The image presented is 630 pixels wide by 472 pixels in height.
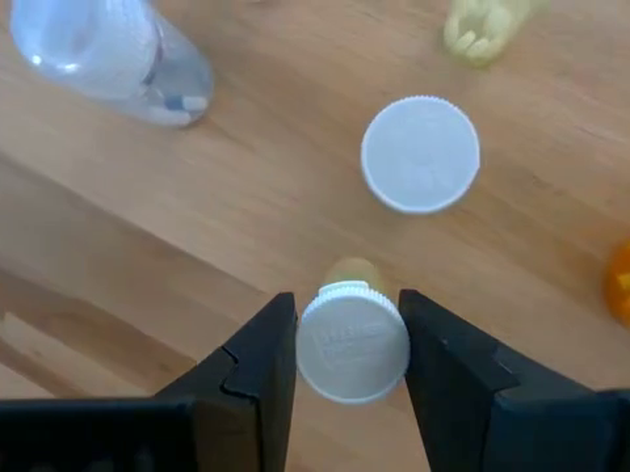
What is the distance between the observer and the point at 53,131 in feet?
0.575

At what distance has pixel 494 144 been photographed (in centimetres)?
15.1

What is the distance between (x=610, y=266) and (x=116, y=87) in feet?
0.563

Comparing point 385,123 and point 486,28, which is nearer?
point 385,123

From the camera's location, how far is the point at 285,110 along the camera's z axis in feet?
0.527

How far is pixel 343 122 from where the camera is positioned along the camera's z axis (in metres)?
0.158

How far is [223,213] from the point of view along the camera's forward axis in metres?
0.167

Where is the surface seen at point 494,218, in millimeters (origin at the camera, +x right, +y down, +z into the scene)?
(64, -6, 153)

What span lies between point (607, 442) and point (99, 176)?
7.19 inches

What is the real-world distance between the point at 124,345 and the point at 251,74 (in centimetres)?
26.3

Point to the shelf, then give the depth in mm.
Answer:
[145, 209], 172 mm

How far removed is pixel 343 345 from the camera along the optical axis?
95 millimetres

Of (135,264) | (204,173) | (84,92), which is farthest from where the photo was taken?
(135,264)

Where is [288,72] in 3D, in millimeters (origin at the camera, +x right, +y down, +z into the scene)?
(-10, -61, 159)

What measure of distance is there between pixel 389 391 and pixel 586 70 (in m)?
0.129

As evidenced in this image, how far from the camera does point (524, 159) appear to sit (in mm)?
150

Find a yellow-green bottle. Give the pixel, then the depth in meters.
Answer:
(351,344), 0.095 meters

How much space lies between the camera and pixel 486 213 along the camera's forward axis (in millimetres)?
153

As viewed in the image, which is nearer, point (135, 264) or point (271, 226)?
point (271, 226)
